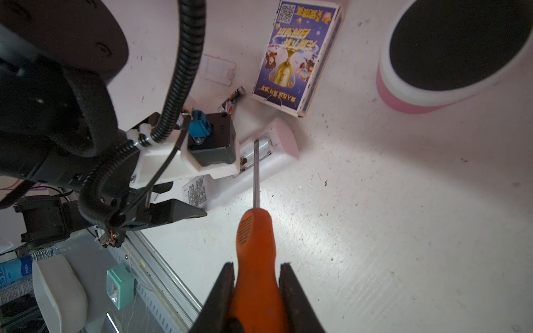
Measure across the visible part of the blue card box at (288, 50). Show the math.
Physical size ≈ 5.8 cm
Edge pixels: (268, 44), (325, 61)
Size in the image = √((325 − 268)² + (61 − 44)²) = 59 px
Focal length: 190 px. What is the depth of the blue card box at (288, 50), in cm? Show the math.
Depth = focal length × physical size ÷ size in the image = 190 × 5.8 ÷ 59 = 18.7 cm
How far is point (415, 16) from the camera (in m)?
0.103
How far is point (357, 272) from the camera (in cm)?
18.3
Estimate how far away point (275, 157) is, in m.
0.185
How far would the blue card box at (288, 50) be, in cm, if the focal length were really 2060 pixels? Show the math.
Depth = focal length × physical size ÷ size in the image = 2060 × 5.8 ÷ 59 = 202.5 cm
